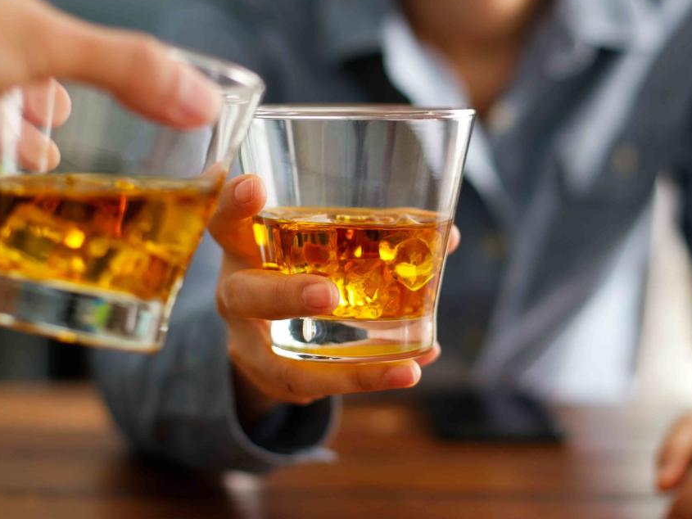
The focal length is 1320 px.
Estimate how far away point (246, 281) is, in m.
0.498
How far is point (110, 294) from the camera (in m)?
0.472
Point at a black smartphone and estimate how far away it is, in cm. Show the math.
Location: (490, 416)
Edge pixels: (425, 408), (561, 427)
Span in the image = √((561 - 425)² + (427 - 408)²) = 137 px
Physical span ≈ 8.2 cm
Distance from the camera = focal length · physical span / span in the image = 1320 · 8.2 / 137 = 79.0 cm
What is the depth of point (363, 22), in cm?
94.0
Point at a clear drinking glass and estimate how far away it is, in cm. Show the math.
Location: (359, 218)
Edge pixels: (354, 106), (364, 361)
Span in the image = √((364 - 354)² + (361 - 106)²) = 255 px
Physical span ≈ 9.5 cm
Distance from the camera = focal length · physical span / span in the image = 1320 · 9.5 / 255 = 49.2 cm
